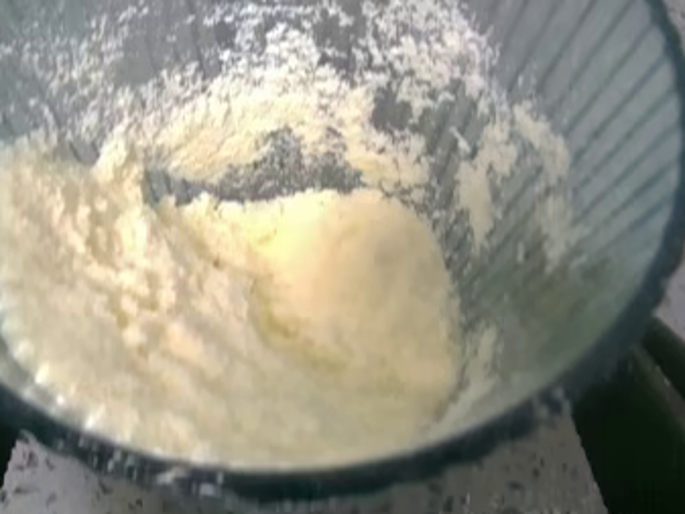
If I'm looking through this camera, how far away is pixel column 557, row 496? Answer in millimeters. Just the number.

159

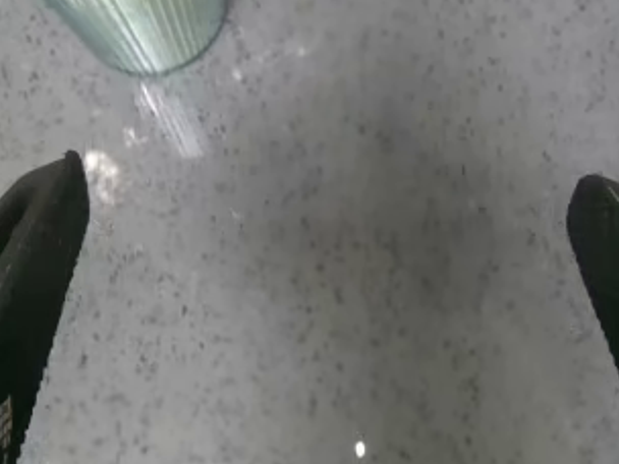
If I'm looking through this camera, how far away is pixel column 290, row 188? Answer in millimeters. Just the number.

292

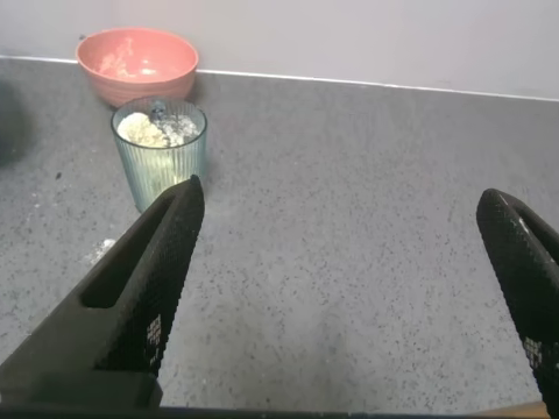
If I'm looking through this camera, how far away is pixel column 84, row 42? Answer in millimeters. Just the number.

503

